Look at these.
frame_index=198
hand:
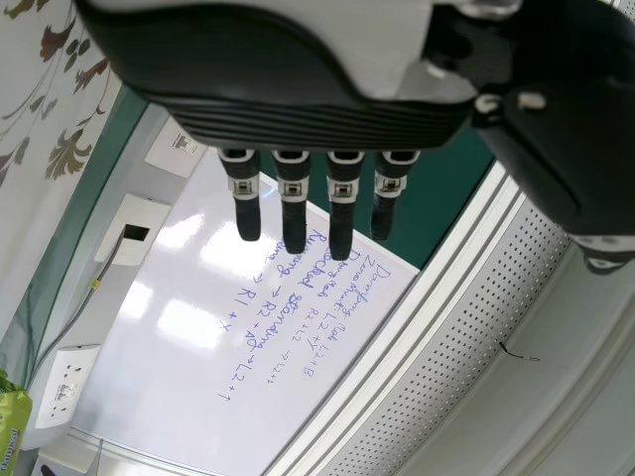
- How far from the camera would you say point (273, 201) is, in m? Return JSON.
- {"answer_m": 0.606}
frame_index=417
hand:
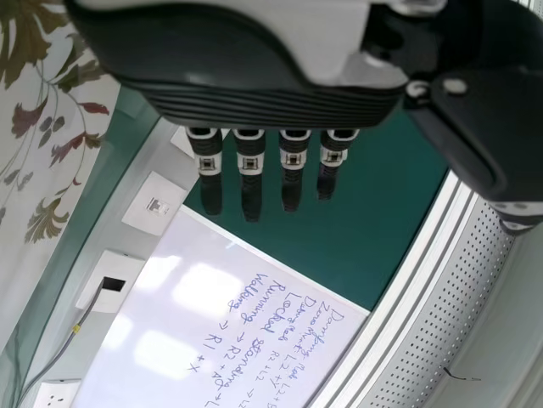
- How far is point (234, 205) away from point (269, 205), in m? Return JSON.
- {"answer_m": 0.071}
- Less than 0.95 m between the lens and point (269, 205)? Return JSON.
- {"answer": true}
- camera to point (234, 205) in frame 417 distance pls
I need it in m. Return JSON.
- {"answer_m": 0.572}
